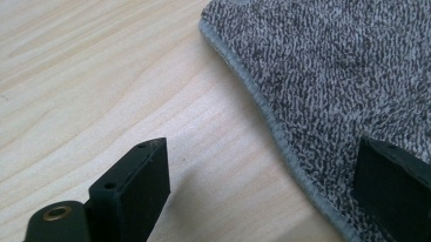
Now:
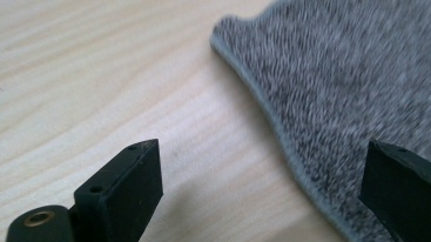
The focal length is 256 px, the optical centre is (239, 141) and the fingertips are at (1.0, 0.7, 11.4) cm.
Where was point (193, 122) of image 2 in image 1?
[200, 123]
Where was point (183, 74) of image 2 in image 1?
[188, 71]
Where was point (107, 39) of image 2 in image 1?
[108, 38]
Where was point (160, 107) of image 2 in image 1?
[165, 109]
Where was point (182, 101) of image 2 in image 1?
[188, 101]
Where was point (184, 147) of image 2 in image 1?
[192, 152]
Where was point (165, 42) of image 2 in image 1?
[167, 38]
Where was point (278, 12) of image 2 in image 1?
out of view
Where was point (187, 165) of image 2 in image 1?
[195, 169]
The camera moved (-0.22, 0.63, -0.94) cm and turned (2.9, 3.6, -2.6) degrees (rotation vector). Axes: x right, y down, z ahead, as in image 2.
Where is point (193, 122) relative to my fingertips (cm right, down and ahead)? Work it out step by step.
Same point in image 1: (200, 123)
Lens distortion: small
Without the rotation = (200, 123) rotated by (-2.9, -3.6, 2.6) degrees = (184, 134)
Parallax in y = 134 - 122 = 12 px
Pixels from centre = 134 - 141 = -7 px
Depth = (focal length * move down - pixels from centre * move ahead) / parallax = (256 * 0.63 - (-7) * (-0.94)) / 12 = (161.28 - 6.58) / 12 = 154.7 / 12 = 12.9 cm
Right of the camera = (x - centre x) * depth / focal length = (193 - 239) * 12.9 / 256 = -2.3 cm
Down from the camera = (y - centre y) * depth / focal length = (122 - 141) * 12.9 / 256 = -1.0 cm
From the fingertips = (right, down, depth) - fingertips = (-2.3, -1.0, 12.9) - (1.0, 0.7, 11.4) = (-3.3, -1.7, 1.5) cm
If I closed now, would that point be between the fingertips? no
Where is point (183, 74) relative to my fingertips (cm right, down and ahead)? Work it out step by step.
Same point in image 1: (188, 71)
Lens distortion: small
Without the rotation = (188, 71) rotated by (-2.9, -3.6, 2.6) degrees = (175, 81)
Parallax in x = 175 - 183 = -8 px, too small to triangulate
Estimated depth ~ 13.9 cm
Right of the camera = (x - centre x) * depth / focal length = (183 - 239) * 13.9 / 256 = -3.0 cm
Down from the camera = (y - centre y) * depth / focal length = (74 - 141) * 13.9 / 256 = -3.6 cm
From the fingertips = (right, down, depth) - fingertips = (-3.0, -3.6, 13.9) - (1.0, 0.7, 11.4) = (-4.0, -4.3, 2.5) cm
If I closed now, would that point be between the fingertips? no
